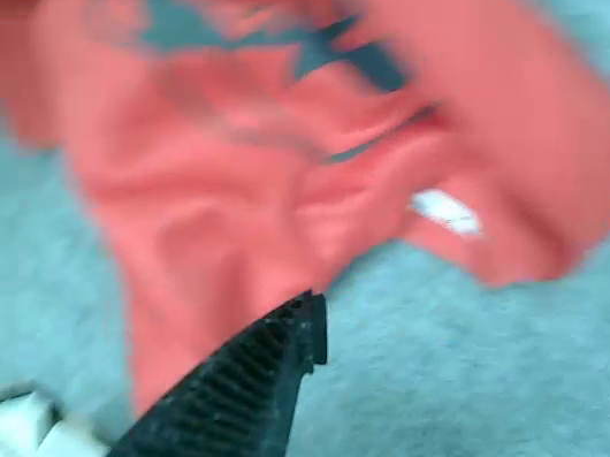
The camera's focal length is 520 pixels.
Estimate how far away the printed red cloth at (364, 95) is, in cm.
21.5
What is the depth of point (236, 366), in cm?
10.4
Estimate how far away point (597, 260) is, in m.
0.249
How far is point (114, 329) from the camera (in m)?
0.252
